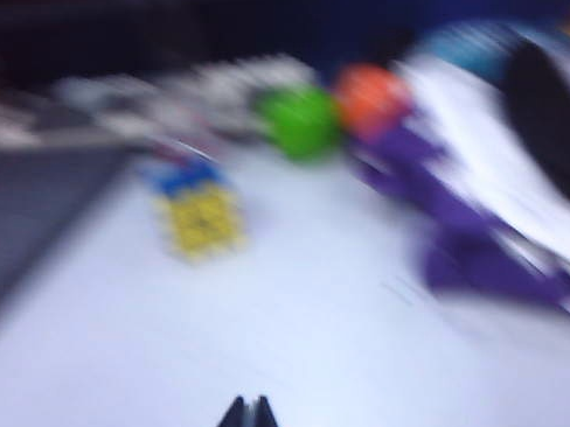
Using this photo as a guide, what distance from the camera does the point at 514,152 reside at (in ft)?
1.301

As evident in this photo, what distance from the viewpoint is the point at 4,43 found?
2.644 feet

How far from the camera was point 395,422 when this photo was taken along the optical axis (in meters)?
0.278

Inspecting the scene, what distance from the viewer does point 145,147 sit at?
25.56 inches

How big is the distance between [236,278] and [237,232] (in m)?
0.053

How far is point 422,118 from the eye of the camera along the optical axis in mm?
430

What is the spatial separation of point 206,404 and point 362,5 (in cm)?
55.0

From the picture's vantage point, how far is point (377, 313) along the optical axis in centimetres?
35.0

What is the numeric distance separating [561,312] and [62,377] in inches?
12.41

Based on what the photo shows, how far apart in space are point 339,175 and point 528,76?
0.192m

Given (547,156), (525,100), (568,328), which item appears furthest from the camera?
(525,100)

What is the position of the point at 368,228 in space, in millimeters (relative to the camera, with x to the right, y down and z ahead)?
(69, 12, 437)

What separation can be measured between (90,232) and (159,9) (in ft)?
1.127

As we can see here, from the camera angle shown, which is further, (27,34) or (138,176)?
(27,34)

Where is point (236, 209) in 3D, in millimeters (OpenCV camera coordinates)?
(-46, -4, 504)

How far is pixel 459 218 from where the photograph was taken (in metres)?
0.339

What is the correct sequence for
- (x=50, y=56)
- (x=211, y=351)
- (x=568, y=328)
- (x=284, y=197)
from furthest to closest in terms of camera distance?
(x=50, y=56)
(x=284, y=197)
(x=211, y=351)
(x=568, y=328)

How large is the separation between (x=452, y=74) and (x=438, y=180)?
0.157 meters

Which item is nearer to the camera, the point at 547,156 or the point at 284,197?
the point at 547,156

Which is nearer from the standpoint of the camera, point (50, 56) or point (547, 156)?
point (547, 156)

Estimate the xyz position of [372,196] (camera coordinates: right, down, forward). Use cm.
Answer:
(7.9, -1.5, 47.9)

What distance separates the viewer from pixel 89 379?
34.5cm

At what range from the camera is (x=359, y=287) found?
37.5 centimetres
